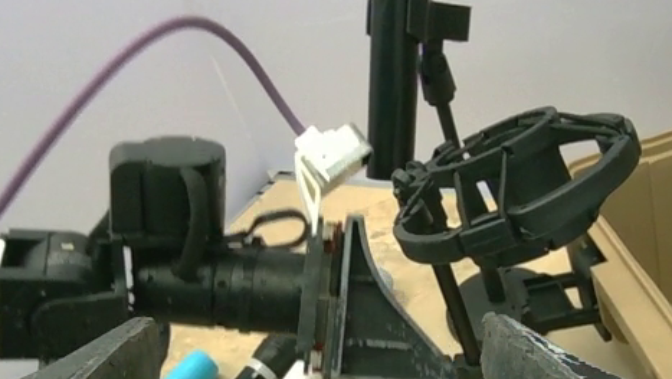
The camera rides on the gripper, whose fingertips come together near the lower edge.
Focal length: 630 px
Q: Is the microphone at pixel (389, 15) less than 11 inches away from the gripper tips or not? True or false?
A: false
